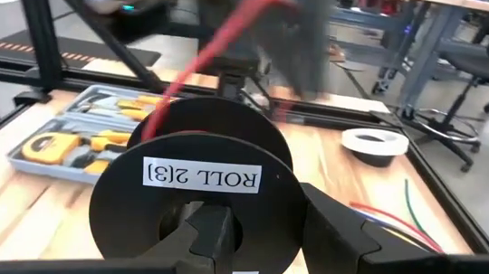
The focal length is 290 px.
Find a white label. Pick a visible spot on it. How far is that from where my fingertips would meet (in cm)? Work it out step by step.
Where the fingertips would meet: at (269, 196), depth: about 10.9 cm
White label: at (168, 174), depth: about 8.6 cm
Ahead = object depth - fingertip depth = 8.6 - 10.9 = -2.3 cm
Right of the fingertips: about -3.2 cm
Down from the fingertips: about -1.1 cm
Straight-line distance = sqrt(ahead^2 + right^2 + down^2) = sqrt((-2.3)^2 + (-3.2)^2 + (-1.1)^2) = 4.1 cm
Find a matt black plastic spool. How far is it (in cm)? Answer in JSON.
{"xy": [130, 205], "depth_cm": 9.0}
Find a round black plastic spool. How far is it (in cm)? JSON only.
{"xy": [215, 115], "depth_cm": 11.0}
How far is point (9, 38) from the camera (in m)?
2.732
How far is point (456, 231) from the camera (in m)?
0.429
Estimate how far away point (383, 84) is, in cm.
297.9
